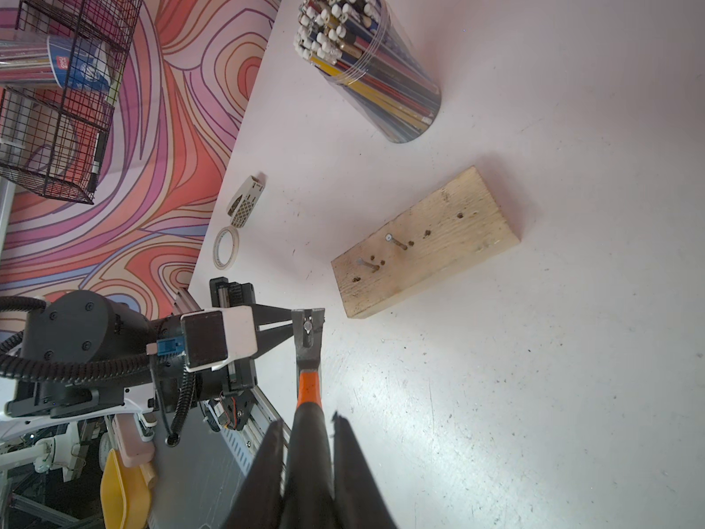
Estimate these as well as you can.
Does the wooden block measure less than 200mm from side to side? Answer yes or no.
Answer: Yes
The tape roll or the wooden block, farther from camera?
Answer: The tape roll is more distant.
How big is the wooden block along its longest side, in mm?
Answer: 199mm or so.
